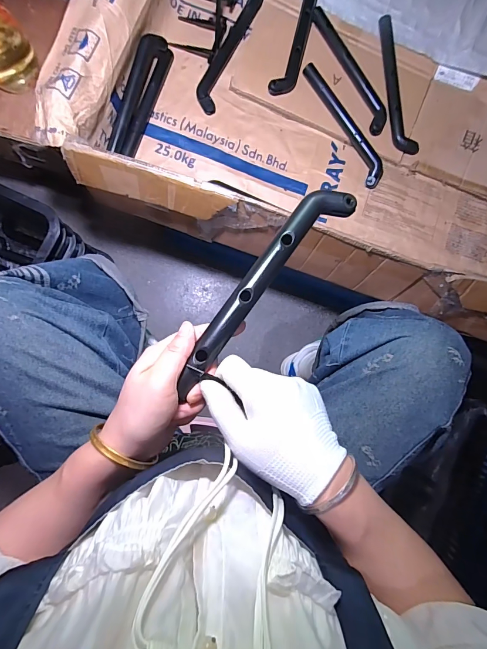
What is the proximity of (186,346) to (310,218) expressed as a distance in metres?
0.16

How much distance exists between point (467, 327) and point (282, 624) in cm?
61.0

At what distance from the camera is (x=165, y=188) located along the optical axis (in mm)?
506

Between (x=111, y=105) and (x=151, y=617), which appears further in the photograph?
(x=111, y=105)

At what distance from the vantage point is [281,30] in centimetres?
62.2

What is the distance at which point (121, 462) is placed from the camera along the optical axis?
274 mm

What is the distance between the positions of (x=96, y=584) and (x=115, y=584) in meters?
0.01

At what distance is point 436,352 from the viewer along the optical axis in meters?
0.40

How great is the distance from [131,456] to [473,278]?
537 mm

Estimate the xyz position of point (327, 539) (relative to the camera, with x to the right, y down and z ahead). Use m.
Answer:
(0.070, 0.181, 0.287)

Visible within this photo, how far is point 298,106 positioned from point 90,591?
73.5 centimetres

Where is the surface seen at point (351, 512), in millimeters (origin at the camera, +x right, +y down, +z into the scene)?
(84, 147, 265)

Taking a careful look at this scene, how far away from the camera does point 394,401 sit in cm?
41.3

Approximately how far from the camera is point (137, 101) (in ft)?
1.95

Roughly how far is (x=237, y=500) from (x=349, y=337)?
30.2cm

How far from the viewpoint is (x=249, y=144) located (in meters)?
0.64

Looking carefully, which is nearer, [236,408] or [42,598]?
[42,598]

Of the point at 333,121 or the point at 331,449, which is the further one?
the point at 333,121

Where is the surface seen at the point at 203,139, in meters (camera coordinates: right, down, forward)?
(-0.073, -0.339, 0.633)

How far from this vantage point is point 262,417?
0.27 metres

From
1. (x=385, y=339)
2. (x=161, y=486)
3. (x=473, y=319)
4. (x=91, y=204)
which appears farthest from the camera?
(x=91, y=204)

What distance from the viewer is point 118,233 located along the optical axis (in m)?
0.83

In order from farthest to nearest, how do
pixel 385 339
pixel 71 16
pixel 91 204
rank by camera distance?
pixel 91 204
pixel 71 16
pixel 385 339
